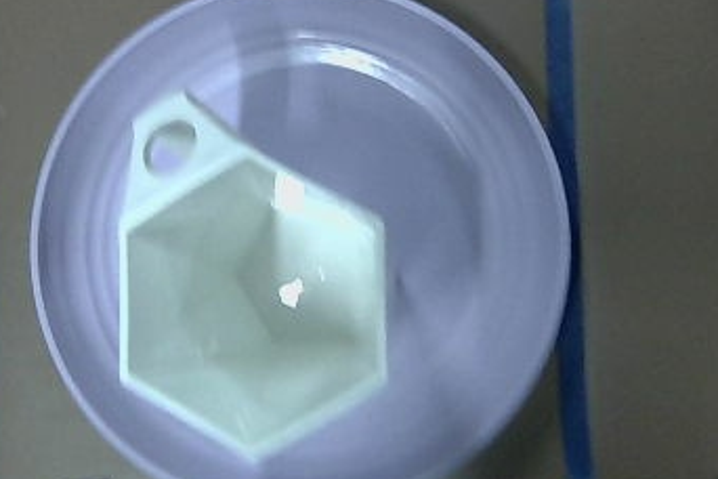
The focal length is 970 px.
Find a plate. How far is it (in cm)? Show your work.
Pixel: (353, 85)
Edge pixels: (32, 247), (567, 247)
Apparent size = 567 - 32 = 535 px
Physical size ≈ 20.3 cm
Depth = focal length * physical size / apparent size = 970 * 20.3 / 535 = 36.8 cm
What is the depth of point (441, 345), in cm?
36.6
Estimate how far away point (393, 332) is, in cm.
37.2
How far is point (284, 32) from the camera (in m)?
0.375
